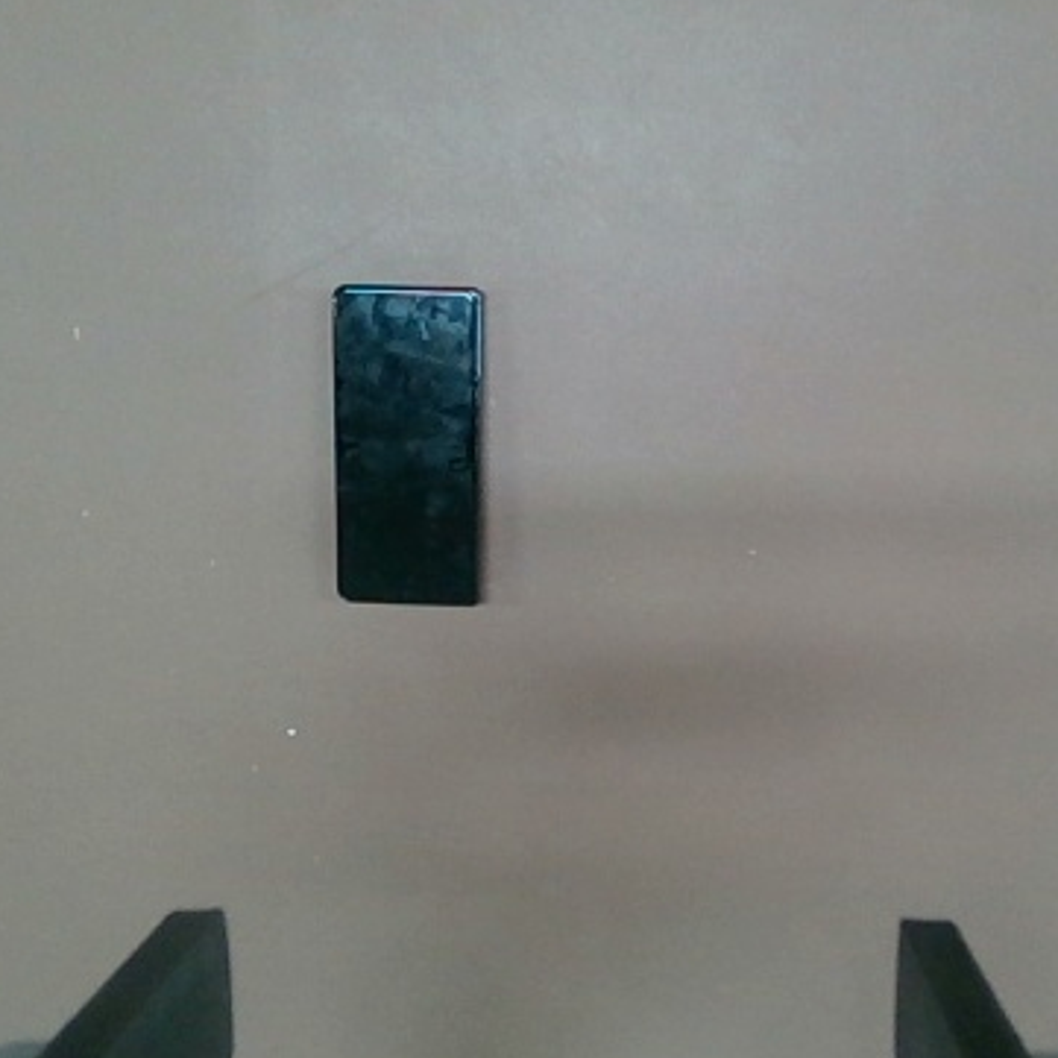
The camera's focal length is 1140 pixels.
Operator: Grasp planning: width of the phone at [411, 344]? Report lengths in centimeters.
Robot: 7.2 cm, roughly.
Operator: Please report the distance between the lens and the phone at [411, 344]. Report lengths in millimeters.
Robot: That's 551 mm.
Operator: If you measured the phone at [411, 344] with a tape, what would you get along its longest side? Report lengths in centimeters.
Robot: My estimate is 15.6 cm.
